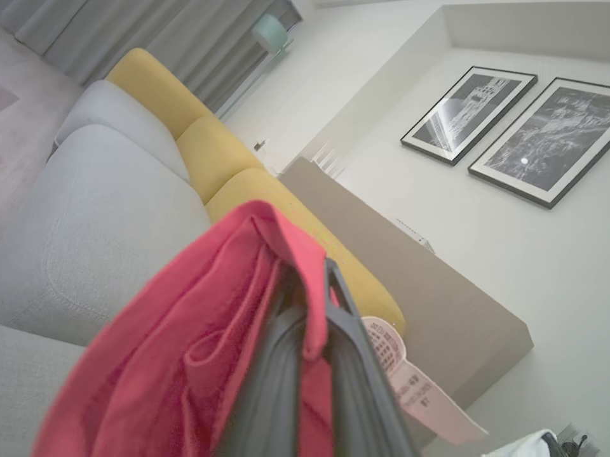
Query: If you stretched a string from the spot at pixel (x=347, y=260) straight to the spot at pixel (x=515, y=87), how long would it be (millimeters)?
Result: 1471 millimetres
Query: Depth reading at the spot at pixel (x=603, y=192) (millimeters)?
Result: 1140 millimetres
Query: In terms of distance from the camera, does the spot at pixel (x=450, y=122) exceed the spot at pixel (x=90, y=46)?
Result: No
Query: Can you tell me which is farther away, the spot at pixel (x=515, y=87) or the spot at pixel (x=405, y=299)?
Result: The spot at pixel (x=515, y=87)
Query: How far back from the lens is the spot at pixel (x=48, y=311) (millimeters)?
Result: 462 millimetres
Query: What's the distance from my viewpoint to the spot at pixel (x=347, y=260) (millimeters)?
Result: 966 millimetres
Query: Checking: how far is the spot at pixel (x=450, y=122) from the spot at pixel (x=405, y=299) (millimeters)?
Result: 1207 millimetres
